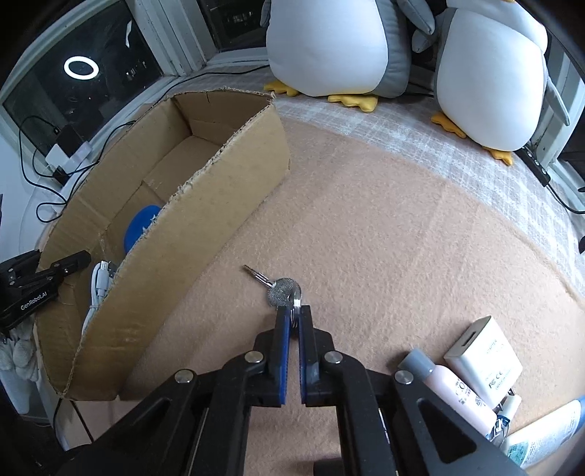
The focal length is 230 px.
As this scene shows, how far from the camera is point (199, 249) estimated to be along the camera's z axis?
0.426ft

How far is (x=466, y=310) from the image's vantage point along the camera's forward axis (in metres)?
0.109

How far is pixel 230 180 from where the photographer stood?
11.7cm

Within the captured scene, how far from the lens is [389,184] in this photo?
15.4cm

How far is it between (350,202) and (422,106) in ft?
0.606

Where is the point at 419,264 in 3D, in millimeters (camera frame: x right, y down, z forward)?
(80, 6, 127)

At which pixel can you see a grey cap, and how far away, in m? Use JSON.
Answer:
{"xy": [418, 364], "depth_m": 0.092}

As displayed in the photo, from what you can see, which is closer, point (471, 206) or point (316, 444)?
point (316, 444)

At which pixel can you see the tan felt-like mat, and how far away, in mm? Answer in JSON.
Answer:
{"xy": [384, 238], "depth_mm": 138}

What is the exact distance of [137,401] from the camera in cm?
11.7

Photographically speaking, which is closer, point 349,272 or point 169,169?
point 349,272

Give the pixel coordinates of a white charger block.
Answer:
[483, 361]

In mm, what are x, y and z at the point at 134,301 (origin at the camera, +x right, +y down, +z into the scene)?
(-87, 26, 99)

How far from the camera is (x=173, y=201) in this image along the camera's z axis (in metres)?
0.093

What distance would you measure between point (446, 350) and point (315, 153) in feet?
0.581

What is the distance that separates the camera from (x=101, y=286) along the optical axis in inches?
5.00

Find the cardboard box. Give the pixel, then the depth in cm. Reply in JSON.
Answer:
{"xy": [205, 234], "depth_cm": 12.6}

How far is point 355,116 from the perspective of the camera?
197 millimetres

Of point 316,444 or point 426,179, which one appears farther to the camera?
point 426,179

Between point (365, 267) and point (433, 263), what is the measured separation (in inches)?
1.84

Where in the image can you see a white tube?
(545,432)

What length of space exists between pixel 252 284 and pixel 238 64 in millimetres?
466
